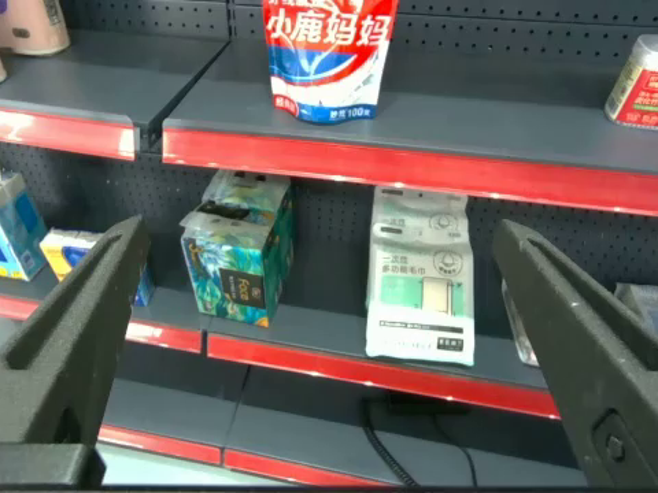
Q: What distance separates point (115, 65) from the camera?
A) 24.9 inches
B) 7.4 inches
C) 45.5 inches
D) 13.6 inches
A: A)
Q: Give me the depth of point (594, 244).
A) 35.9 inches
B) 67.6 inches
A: A)
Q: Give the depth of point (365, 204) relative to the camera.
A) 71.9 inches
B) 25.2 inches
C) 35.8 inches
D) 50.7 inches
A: C)
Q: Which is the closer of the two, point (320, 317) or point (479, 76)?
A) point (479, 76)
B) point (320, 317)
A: A)
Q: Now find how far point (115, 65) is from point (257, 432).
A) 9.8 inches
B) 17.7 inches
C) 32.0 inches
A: C)
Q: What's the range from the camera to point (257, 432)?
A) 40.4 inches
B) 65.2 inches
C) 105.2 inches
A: A)
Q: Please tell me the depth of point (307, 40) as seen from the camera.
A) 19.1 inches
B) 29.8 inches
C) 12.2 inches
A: A)
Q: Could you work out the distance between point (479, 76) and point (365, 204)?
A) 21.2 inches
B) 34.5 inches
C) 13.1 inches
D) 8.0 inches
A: C)
